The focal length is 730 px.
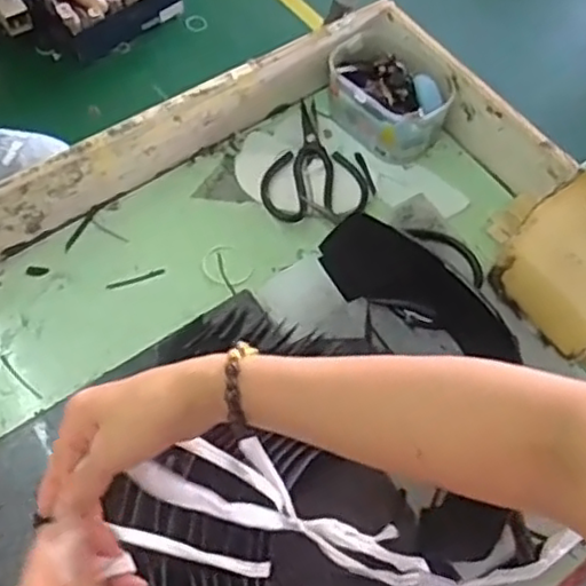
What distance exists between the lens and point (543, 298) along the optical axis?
0.64 m

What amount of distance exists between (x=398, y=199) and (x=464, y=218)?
71mm

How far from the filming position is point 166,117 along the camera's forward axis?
68.7 centimetres

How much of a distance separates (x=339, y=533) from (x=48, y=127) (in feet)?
5.06

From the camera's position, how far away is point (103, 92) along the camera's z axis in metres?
1.79

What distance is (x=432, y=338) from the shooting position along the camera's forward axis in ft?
2.21

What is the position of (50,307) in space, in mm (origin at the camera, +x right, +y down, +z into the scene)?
(-227, 12, 689)

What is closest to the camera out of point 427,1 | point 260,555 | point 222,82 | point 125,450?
point 125,450

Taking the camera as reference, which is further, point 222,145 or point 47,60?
point 47,60

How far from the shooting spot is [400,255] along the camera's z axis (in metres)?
0.64

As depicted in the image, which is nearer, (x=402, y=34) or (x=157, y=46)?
(x=402, y=34)

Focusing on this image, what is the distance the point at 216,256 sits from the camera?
713 mm

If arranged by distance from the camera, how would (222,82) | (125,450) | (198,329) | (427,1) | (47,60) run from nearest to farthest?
(125,450) < (198,329) < (222,82) < (47,60) < (427,1)

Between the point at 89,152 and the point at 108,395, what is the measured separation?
12.25 inches

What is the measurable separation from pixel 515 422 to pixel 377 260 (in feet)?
1.03

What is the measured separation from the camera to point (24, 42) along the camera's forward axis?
1765 millimetres

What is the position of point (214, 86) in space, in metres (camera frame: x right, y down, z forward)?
(-0.078, -0.205, 0.703)

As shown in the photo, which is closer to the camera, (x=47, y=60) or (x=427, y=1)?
(x=47, y=60)

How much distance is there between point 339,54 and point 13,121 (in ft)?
4.17

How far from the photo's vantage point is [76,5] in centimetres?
168.7

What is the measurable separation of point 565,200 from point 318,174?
0.27 m

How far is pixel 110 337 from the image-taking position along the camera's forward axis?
0.68 m

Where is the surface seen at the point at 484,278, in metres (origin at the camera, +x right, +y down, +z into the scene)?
(0.178, -0.015, 0.679)
